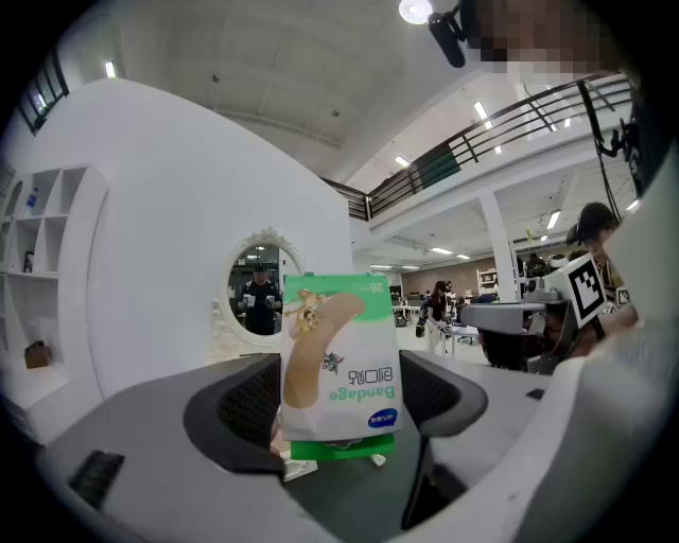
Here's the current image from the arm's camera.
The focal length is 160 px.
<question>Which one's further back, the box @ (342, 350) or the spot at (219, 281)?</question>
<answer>The spot at (219, 281).</answer>
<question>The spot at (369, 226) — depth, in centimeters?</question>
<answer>374.0 cm.</answer>
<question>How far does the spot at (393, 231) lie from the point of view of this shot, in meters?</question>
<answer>3.377 m.</answer>
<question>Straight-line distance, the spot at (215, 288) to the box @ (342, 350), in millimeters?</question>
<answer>950 mm.</answer>
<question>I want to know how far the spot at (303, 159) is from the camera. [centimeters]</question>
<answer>447.0 cm.</answer>
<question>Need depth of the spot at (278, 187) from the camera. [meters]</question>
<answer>1.043 m.</answer>
